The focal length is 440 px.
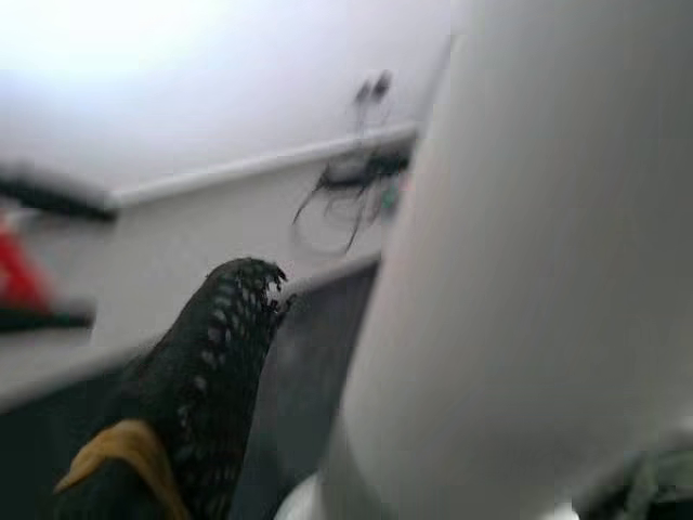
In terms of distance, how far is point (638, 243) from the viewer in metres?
0.062

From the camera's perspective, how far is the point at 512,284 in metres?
0.074

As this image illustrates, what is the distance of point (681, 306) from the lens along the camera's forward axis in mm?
63

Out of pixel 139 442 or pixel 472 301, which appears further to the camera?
pixel 472 301

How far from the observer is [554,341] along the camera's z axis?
73 millimetres

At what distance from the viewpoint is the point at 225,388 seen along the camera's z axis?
0.225ft

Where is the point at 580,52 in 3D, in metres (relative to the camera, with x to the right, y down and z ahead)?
(0.033, -0.029, 0.060)

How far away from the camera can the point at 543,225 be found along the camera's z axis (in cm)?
6.8

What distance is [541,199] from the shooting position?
2.64 inches

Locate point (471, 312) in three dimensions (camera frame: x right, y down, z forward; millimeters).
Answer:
(23, 10, 81)

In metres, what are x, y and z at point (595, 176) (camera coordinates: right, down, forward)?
(0.036, -0.012, 0.062)

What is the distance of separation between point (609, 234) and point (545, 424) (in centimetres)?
4.0

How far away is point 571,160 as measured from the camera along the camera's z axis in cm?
6.3

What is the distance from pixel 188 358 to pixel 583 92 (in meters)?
0.067

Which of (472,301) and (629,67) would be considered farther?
(472,301)

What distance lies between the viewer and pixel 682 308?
6.3 cm

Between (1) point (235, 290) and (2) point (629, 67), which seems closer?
(2) point (629, 67)

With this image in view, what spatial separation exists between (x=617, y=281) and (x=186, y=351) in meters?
0.064

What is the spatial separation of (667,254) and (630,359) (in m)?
0.019
